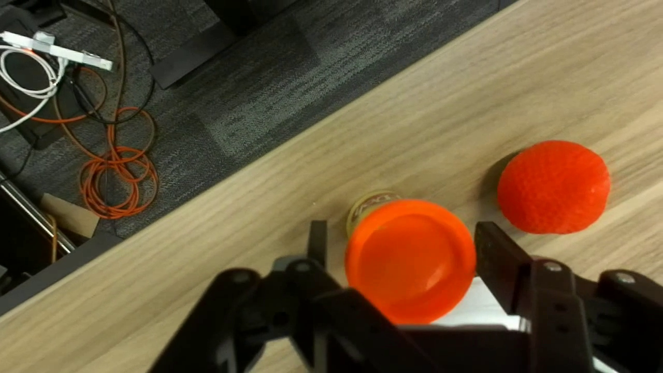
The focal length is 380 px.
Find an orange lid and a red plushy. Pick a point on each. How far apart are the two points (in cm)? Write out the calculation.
Orange lid: pixel (408, 264), depth ≈ 15.0 cm
Red plushy: pixel (555, 186), depth ≈ 15.8 cm
Difference in the image plane ≈ 7.0 cm
Depth difference = 15.8 - 15.0 = 0.8 cm
Distance = sqrt(difference in the image plane^2 + depth difference^2) = sqrt(7.0^2 + 0.8^2) = 7.0 cm
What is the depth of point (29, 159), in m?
1.183
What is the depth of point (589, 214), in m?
0.159
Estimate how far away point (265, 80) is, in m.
1.188
